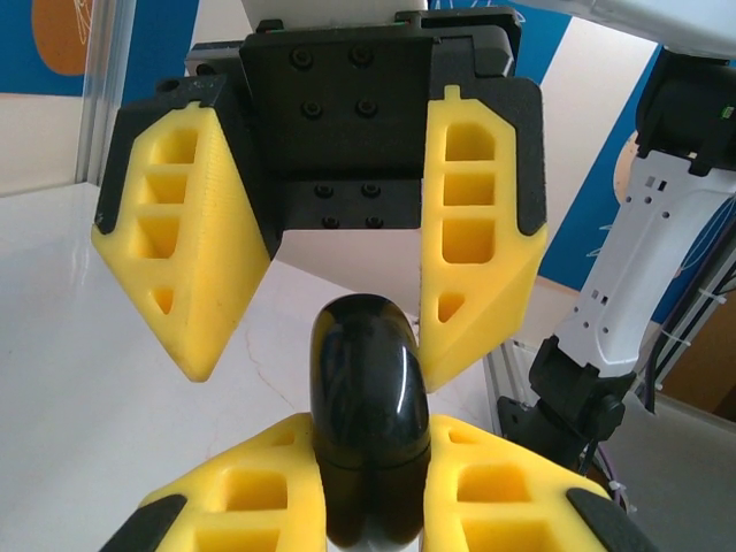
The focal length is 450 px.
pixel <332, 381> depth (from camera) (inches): 2.8
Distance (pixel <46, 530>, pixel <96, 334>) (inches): 8.1
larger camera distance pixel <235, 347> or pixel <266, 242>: pixel <235, 347>
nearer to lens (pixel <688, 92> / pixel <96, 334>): pixel <688, 92>
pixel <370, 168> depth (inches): 5.7
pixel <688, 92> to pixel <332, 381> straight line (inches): 15.1
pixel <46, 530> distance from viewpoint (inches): 10.6
